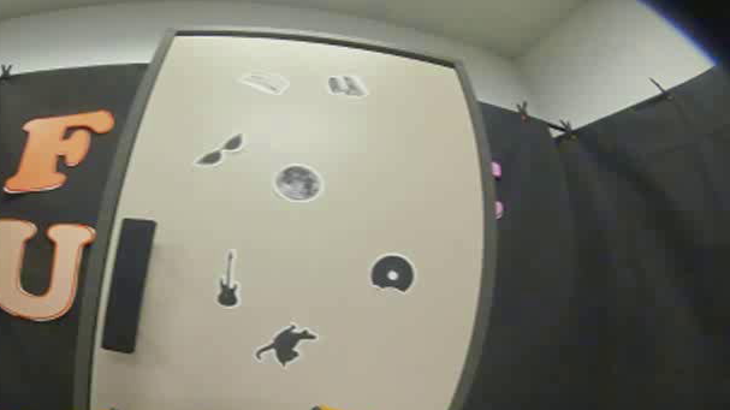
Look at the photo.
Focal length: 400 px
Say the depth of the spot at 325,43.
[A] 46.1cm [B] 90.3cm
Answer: A
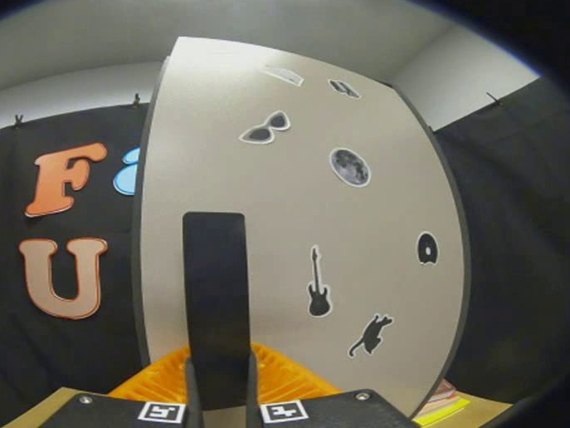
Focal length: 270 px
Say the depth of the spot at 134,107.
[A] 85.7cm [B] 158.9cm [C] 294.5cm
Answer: A
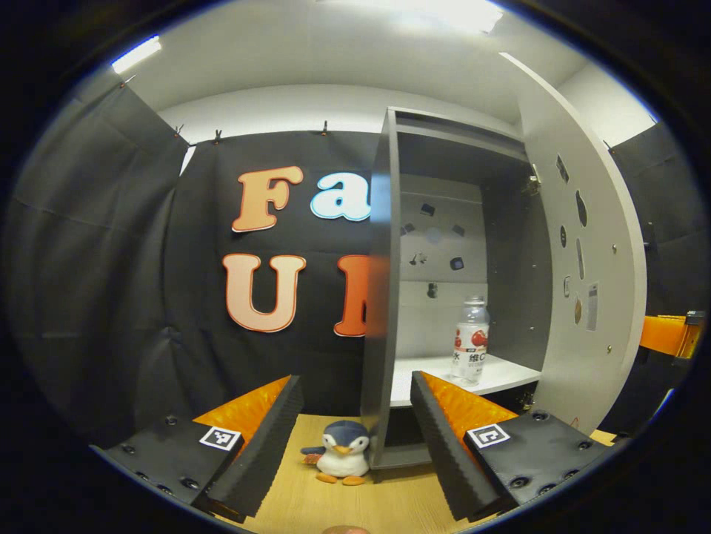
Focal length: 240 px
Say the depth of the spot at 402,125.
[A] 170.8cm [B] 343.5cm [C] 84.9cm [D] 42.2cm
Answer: D
